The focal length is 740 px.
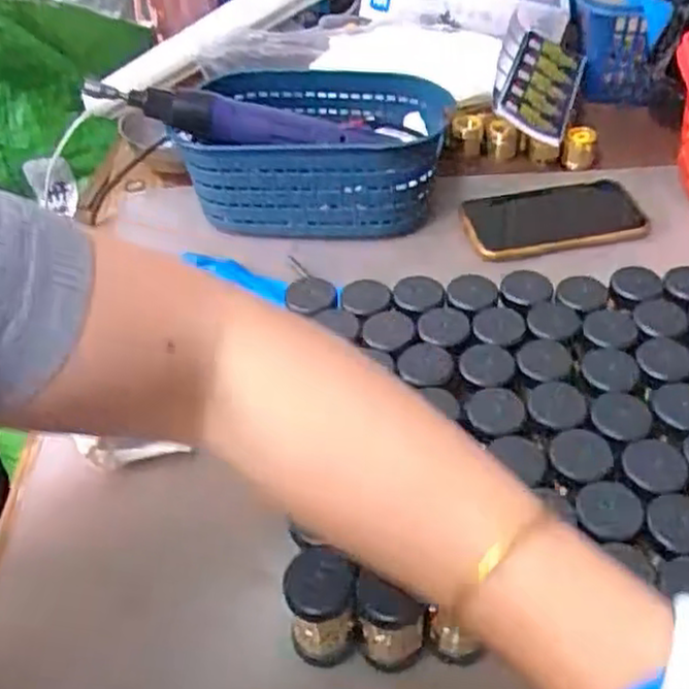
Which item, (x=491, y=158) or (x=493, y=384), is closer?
(x=493, y=384)

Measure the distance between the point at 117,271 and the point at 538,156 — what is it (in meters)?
0.501

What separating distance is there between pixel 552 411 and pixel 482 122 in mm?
367

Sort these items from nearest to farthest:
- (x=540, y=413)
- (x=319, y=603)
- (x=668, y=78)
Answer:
(x=319, y=603) < (x=540, y=413) < (x=668, y=78)

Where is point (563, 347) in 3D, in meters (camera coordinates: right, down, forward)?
(0.134, 0.002, 0.447)

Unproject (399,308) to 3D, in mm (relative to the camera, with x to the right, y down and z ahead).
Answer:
(36, -23, 483)

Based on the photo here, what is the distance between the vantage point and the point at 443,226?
624 millimetres

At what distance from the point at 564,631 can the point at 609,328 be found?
24.4 cm

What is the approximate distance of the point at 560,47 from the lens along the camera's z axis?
0.748 metres

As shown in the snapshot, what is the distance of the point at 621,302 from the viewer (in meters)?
0.473

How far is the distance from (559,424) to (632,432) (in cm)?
4.0

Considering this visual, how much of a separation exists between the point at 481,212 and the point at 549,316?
24.8 centimetres

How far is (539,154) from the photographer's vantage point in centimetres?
67.5

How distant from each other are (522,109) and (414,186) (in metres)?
0.149

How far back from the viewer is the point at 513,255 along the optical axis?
0.610 metres

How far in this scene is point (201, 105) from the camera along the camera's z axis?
0.619 m

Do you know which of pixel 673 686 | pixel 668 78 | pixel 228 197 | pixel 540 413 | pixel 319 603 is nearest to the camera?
pixel 673 686

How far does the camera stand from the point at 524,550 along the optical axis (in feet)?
0.856

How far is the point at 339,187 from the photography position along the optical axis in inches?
23.49

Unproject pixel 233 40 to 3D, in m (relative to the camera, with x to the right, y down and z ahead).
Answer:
(-0.099, -0.272, 0.671)

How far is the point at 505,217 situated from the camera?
68.6 cm

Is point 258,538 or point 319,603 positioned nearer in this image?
point 319,603

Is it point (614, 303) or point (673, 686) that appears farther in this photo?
point (614, 303)
